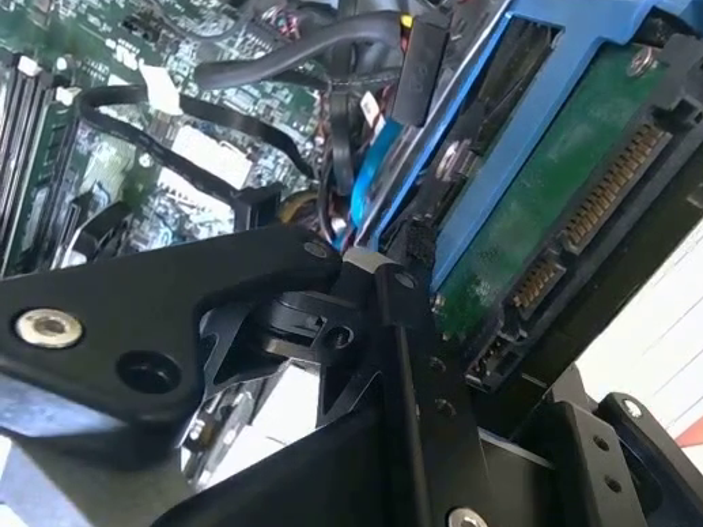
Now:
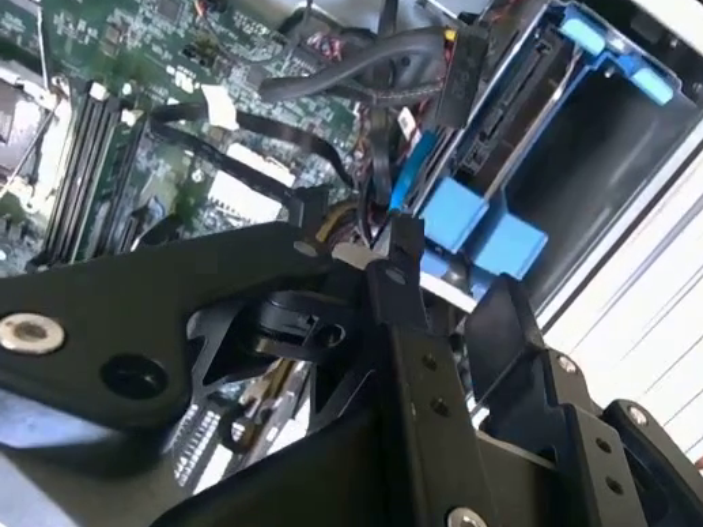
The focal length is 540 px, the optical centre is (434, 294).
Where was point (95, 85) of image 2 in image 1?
[24, 58]
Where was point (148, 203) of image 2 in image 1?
[92, 189]
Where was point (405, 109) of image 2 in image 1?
[368, 93]
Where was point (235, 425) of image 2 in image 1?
[196, 421]
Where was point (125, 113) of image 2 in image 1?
[60, 91]
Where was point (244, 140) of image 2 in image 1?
[194, 123]
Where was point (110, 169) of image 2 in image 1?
[46, 153]
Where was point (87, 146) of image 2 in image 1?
[20, 125]
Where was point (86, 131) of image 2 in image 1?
[18, 108]
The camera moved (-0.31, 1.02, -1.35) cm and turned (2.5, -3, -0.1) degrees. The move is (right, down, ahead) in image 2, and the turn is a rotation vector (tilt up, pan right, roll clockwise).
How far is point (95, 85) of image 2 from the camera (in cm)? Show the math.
Same point in image 1: (24, 58)
Lens distortion: small
Without the rotation = (24, 58) rotated by (-2.5, 3, 0.1) degrees = (74, 93)
Disparity in x = 74 - 95 = -21 px
Pixels from centre = 74 - 434 = -360 px
Depth = (focal length * move right - pixels from centre * move ahead) / disparity = (540 * (-0.31) - (-360) * (-1.35)) / (-21) = (-167.4 - 486) / (-21) = -653.4 / (-21) = 31.1 cm
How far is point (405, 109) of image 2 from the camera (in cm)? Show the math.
Same point in image 1: (368, 93)
Lens distortion: small
Without the rotation = (368, 93) rotated by (-2.5, 3, 0.1) degrees = (398, 120)
Disparity in y = 120 - 109 = 11 px
Pixels from centre = 120 - 294 = -174 px
Depth = (focal length * move down - pixels from centre * move ahead) / disparity = (540 * 1.02 - (-174) * (-1.35)) / 11 = (550.8 - 234.9) / 11 = 315.9 / 11 = 28.7 cm
